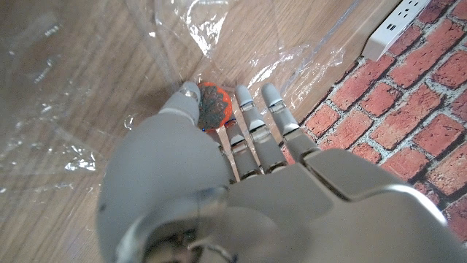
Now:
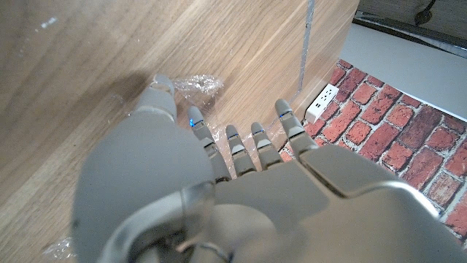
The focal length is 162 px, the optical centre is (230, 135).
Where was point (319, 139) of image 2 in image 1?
[384, 84]
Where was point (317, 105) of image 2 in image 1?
[390, 27]
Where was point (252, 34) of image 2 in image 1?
out of view
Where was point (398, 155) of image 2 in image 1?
out of view
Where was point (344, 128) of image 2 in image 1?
[429, 66]
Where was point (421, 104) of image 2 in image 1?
out of view
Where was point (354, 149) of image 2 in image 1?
[446, 96]
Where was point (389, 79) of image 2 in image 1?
out of view
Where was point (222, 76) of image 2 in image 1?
out of view
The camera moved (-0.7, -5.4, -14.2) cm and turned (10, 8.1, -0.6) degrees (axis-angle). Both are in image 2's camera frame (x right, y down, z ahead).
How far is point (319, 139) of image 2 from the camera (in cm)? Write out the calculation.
Match in image 1: (384, 84)
Lens distortion: small
With the camera's turn undone = (384, 84) rotated by (-10, -8.1, 0.6) degrees = (341, 119)
Disparity in x = 341 - 319 = 22 px
Pixels from centre = 341 - 230 = 111 px
Depth = (focal length * move right - pixels from centre * move ahead) / disparity = (162 * (-0.7) - 111 * (-14.2)) / 22 = (-113.4 - (-1576.2)) / 22 = 1462.8 / 22 = 66.5 cm
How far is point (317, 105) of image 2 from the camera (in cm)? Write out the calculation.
Match in image 1: (390, 27)
Lens distortion: small, but non-square pixels can throw off triangulation
Depth ~ 62.3 cm
